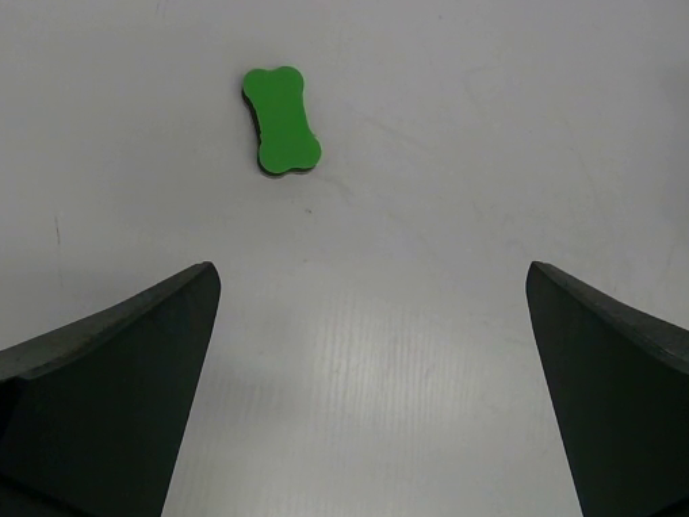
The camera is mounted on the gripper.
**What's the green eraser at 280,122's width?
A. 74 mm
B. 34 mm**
B

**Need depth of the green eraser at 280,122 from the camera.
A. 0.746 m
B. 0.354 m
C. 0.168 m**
B

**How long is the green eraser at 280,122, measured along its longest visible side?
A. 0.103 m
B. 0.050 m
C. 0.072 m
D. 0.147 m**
C

